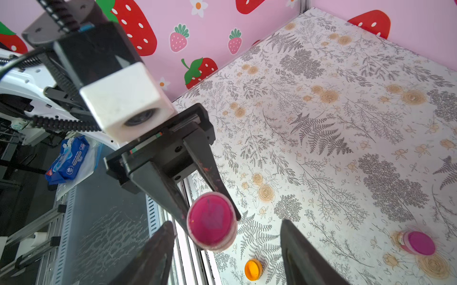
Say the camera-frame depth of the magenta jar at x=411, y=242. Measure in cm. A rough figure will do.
26
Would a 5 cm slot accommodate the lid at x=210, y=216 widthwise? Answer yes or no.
Yes
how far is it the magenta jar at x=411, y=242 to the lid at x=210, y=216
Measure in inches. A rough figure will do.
15
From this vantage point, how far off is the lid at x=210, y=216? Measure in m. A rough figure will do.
0.10
